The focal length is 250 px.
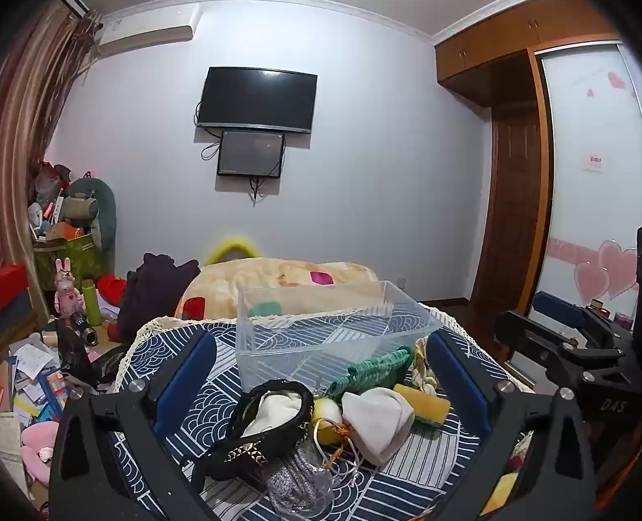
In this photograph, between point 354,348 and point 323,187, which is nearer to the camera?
point 354,348

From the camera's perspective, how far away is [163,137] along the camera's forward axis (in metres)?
1.26

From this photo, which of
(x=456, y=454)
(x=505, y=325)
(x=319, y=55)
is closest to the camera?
(x=505, y=325)

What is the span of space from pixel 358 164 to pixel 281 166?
1.718ft

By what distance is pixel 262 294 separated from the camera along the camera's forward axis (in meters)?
0.38

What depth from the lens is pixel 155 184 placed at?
132.4 centimetres

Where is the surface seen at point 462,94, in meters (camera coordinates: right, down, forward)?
(1.295, -1.523, 1.680)

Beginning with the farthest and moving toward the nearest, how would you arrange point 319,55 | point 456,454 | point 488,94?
point 488,94, point 319,55, point 456,454

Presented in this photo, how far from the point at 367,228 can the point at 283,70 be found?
1.26 m

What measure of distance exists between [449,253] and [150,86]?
2.73 meters

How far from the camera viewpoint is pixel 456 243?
2.06m

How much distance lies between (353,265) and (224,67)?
1.47 meters

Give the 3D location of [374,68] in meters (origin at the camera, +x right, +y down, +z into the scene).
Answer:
(0.401, -1.451, 1.475)

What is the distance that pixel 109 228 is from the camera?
118.5 centimetres

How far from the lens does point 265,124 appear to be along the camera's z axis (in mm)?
1367

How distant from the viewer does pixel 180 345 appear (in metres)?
0.33

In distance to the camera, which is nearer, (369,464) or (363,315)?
(369,464)

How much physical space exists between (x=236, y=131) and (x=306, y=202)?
654mm

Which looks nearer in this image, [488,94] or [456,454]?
[456,454]

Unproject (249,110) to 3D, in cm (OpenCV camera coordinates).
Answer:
(-44.0, -92.3, 131.5)

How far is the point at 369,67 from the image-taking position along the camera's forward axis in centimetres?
146.3

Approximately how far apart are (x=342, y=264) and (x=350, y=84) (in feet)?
4.40

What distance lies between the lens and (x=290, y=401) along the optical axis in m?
0.20
